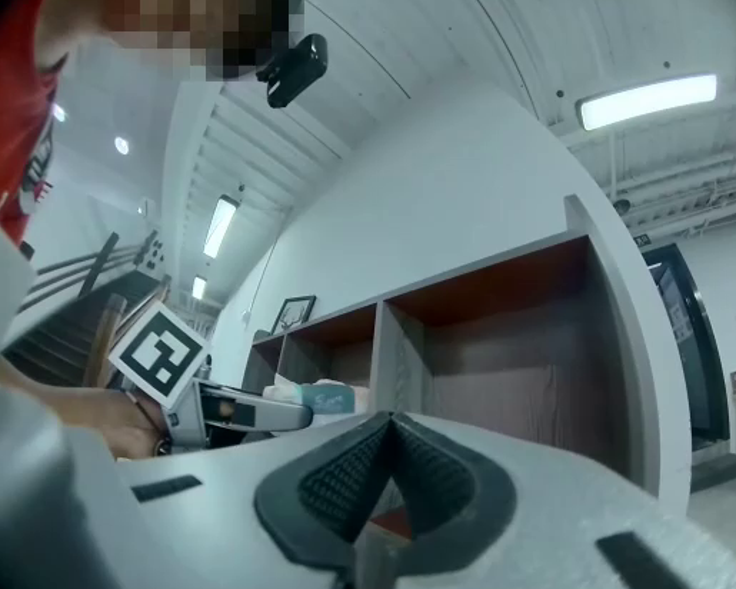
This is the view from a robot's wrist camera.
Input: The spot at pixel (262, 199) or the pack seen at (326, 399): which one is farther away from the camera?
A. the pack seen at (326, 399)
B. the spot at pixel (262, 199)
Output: B
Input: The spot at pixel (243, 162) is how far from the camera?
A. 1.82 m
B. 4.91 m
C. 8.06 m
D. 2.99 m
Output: A
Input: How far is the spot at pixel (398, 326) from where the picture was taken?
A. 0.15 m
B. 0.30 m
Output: B
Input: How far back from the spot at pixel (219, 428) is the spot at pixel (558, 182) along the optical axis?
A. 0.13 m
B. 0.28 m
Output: A
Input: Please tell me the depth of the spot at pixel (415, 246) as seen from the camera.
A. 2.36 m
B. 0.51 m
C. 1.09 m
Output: B
